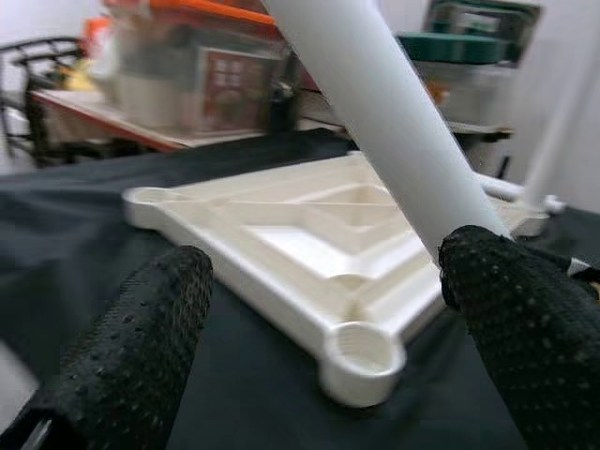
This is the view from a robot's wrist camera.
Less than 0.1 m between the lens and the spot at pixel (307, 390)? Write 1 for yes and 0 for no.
0
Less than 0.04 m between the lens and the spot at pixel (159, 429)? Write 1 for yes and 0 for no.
0
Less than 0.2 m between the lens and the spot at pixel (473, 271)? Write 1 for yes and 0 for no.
1
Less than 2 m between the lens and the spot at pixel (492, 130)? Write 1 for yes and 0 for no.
1
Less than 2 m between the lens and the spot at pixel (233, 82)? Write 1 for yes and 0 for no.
1
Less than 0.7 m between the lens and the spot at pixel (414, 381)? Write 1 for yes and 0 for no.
1
